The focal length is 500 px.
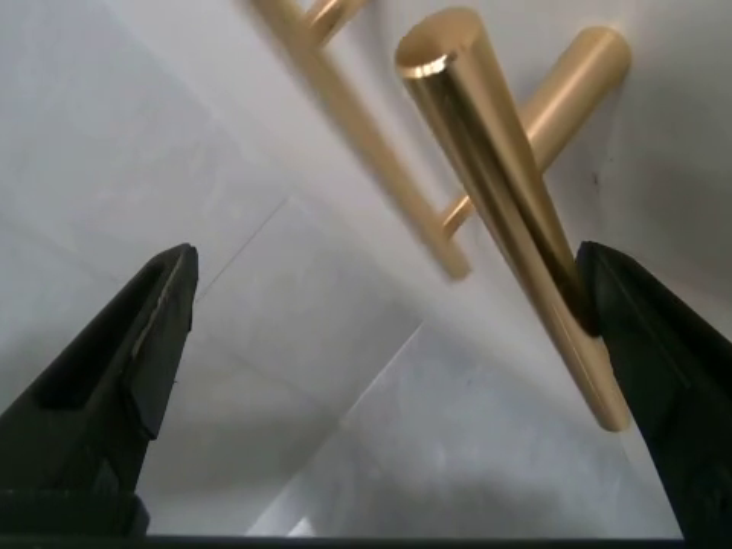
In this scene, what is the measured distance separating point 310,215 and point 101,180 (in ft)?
0.810

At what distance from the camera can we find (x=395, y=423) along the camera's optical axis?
811 mm

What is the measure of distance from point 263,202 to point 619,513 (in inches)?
22.42

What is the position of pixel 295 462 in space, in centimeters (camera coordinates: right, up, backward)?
(-12.3, -32.5, -85.9)

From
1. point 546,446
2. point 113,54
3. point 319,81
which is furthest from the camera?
point 546,446

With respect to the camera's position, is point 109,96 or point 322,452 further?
point 322,452

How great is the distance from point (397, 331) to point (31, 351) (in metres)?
0.525

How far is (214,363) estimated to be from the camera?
0.661m

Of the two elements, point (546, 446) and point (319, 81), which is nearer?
point (319, 81)

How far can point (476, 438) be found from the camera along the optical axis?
0.735 metres

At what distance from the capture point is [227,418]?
28.60 inches

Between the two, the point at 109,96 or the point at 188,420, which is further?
the point at 188,420

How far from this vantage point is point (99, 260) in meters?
0.510

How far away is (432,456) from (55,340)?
532 mm

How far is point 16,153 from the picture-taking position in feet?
1.387

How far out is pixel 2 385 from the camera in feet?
1.705

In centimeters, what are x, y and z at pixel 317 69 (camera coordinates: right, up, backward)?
(-1.3, 5.5, -13.2)

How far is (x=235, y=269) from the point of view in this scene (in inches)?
24.03

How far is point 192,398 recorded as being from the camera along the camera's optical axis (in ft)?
2.201

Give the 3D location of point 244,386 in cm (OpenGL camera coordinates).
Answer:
(-17.4, -16.0, -71.2)

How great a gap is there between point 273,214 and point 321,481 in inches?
18.82

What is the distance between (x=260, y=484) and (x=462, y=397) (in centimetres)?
37.1

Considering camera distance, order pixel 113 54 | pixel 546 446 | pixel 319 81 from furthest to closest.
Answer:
1. pixel 546 446
2. pixel 113 54
3. pixel 319 81
